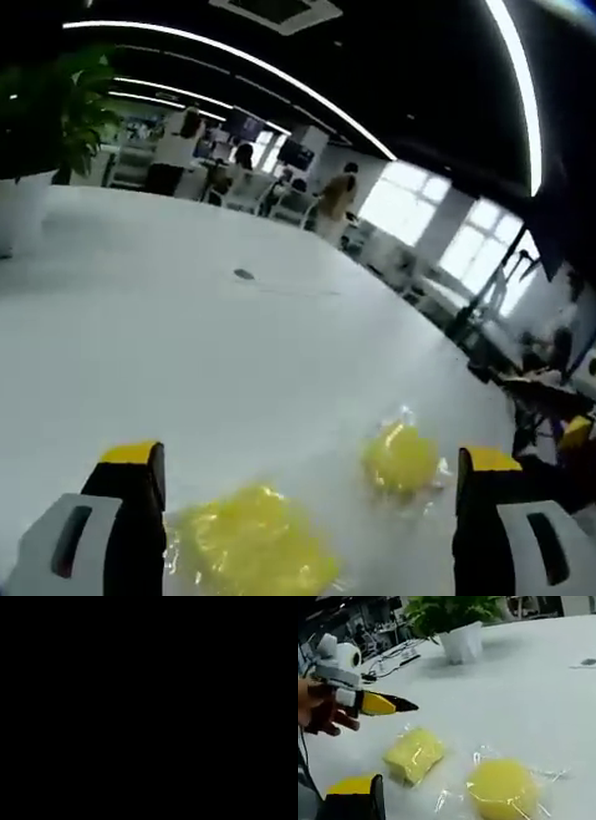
[request] From this vantage point, how far off is the rounder block @ [499, 790]?
A. 23.9 cm
B. 37.8 cm
C. 59.7 cm
D. 94.4 cm
[reply] A
[request] Depth reading at the squarish block @ [414, 753]?
A. 37.3 cm
B. 23.3 cm
[reply] A
[request] Which is closer to the camera if you compare the spot at pixel [393, 719] and the spot at pixel [343, 630]?
A. the spot at pixel [393, 719]
B. the spot at pixel [343, 630]
[reply] A
[request] Along the viewing direction, how far away is the spot at pixel [538, 810]?
A. 23.2 cm
B. 41.9 cm
C. 76.0 cm
D. 137.6 cm
[reply] A
[request] What's the distance from my viewpoint to the spot at pixel [394, 762]?
A. 19.2 cm
B. 36.7 cm
[reply] B
[request] the depth at the spot at pixel [527, 786]?
A. 13.2 cm
B. 23.0 cm
[reply] B
